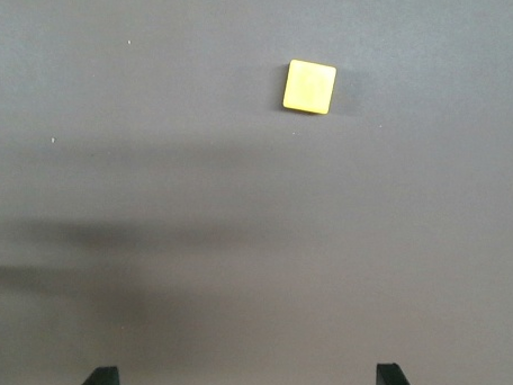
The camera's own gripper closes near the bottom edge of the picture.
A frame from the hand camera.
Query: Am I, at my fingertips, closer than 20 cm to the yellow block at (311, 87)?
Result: No.
